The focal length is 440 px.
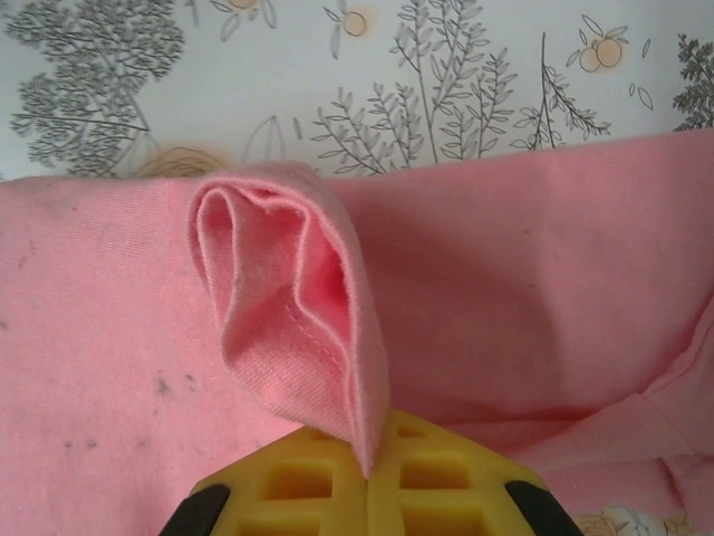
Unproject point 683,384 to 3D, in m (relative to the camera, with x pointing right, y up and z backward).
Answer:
(0.118, -0.043, -0.157)

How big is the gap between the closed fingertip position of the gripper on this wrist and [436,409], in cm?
6.8

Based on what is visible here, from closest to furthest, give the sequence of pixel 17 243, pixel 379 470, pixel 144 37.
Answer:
pixel 379 470, pixel 17 243, pixel 144 37

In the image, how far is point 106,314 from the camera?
0.134 m

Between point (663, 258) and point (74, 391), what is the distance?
0.206 metres

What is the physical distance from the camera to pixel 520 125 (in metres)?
0.160

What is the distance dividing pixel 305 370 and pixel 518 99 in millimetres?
134

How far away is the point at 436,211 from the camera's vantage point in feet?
0.503

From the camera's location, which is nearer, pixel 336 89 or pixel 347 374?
pixel 347 374

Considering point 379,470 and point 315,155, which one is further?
point 315,155

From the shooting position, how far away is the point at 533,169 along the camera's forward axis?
0.157 meters

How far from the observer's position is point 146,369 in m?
0.134

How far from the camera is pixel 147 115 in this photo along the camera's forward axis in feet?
0.511

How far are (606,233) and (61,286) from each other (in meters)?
0.184

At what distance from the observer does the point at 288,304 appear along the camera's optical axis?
0.078 meters

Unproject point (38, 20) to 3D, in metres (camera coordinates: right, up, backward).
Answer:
(-0.113, 0.087, -0.152)

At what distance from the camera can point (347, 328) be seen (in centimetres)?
7.5

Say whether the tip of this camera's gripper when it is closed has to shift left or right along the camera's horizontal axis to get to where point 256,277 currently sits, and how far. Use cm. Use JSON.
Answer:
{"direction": "left", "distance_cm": 1.9}

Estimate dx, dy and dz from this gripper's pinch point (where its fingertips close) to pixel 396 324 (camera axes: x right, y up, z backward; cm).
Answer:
(1.2, 1.6, -6.0)

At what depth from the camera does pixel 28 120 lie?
0.507 ft

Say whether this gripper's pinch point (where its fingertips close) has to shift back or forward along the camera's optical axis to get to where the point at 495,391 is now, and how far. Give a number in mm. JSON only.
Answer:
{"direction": "forward", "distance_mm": 62}

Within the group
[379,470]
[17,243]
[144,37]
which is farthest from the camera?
[144,37]

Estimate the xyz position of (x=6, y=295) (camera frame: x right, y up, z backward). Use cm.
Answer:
(-11.0, -0.9, -13.4)

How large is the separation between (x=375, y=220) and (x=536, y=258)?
5.9 cm

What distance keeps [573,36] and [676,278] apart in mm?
96
